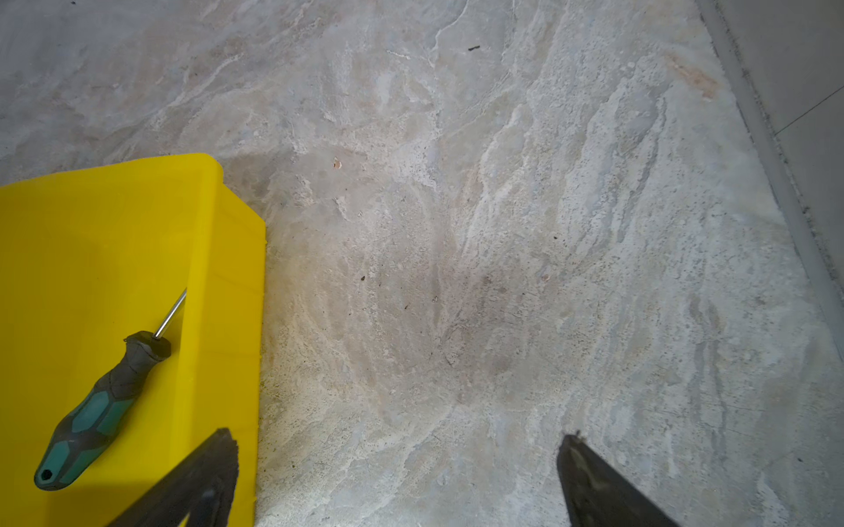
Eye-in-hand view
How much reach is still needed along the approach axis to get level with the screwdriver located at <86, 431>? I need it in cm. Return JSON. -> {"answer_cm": 8.2}
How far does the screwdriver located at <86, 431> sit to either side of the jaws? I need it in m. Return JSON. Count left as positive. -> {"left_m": 0.229}
